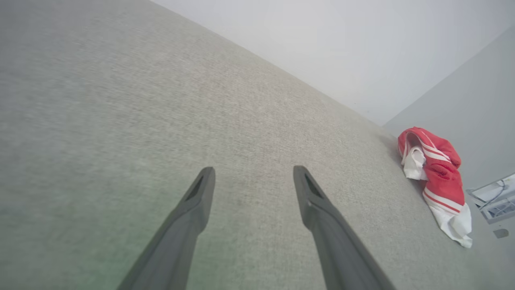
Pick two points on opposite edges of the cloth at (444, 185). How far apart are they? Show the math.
Real span ≈ 17.3 cm
Edges: (408, 129), (471, 225)
Apparent span = √((471 - 408)² + (225 - 129)²) = 115 px
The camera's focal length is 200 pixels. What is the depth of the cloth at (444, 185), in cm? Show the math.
Distance from the camera = focal length × real span / apparent span = 200 × 17.3 / 115 = 30.1 cm
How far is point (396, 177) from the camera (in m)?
0.30
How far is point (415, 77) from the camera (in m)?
0.59
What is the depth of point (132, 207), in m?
0.13
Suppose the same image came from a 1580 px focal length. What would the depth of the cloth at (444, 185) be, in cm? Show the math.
Distance from the camera = focal length × real span / apparent span = 1580 × 17.3 / 115 = 237.7 cm
